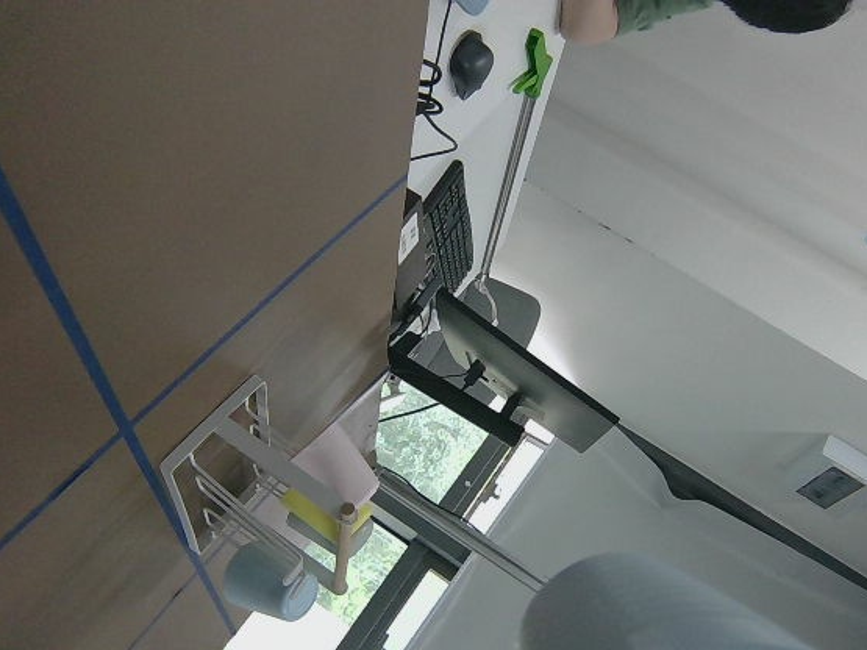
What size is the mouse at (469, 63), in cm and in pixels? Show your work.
Real span ≈ 7.1 cm
Edges: (454, 87), (484, 42)
Span in pixels = √((484 - 454)² + (87 - 42)²) = 54 px
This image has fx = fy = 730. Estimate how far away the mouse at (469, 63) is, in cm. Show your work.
Depth = focal length × real span / span in pixels = 730 × 7.1 / 54 = 96.0 cm
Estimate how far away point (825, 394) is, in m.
2.344
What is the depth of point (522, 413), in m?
1.391
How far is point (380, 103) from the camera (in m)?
0.656
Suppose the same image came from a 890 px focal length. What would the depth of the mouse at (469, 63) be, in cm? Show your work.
Depth = focal length × real span / span in pixels = 890 × 7.1 / 54 = 117.0 cm
